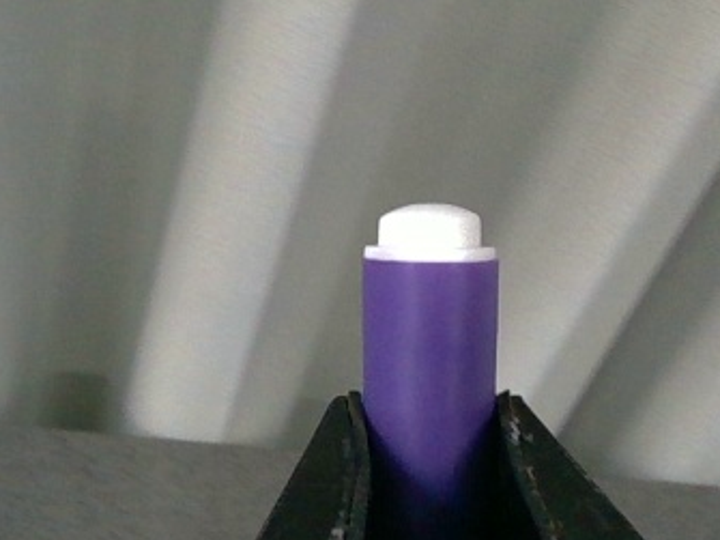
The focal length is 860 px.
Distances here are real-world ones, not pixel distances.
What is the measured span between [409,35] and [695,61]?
117mm

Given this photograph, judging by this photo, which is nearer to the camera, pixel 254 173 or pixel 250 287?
pixel 254 173

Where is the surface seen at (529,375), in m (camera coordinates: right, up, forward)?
(0.085, -0.053, 0.435)

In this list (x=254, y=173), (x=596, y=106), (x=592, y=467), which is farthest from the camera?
(x=592, y=467)

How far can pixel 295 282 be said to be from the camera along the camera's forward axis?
0.38 meters

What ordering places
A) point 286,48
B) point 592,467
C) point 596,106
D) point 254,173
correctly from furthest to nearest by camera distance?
point 592,467
point 596,106
point 254,173
point 286,48

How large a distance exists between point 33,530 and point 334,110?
0.22 metres

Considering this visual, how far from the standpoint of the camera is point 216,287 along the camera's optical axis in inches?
14.79

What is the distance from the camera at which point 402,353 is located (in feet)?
0.29

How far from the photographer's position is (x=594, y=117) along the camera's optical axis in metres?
0.38

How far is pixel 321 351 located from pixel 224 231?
3.99 inches

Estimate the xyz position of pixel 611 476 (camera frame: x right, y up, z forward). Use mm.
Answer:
(155, -127, 535)

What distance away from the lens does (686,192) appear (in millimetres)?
385

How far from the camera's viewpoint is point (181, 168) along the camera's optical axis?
1.166 feet

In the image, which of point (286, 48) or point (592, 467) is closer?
point (286, 48)

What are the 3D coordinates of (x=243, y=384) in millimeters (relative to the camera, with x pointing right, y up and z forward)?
(-56, -55, 415)

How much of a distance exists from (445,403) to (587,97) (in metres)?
0.31

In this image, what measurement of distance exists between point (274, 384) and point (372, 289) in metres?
0.34

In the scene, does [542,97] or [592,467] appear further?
[592,467]

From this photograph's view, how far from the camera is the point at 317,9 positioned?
11.70 inches

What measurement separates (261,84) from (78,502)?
0.21 meters

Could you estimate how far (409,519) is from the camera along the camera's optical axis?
88mm

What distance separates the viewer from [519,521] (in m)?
0.08
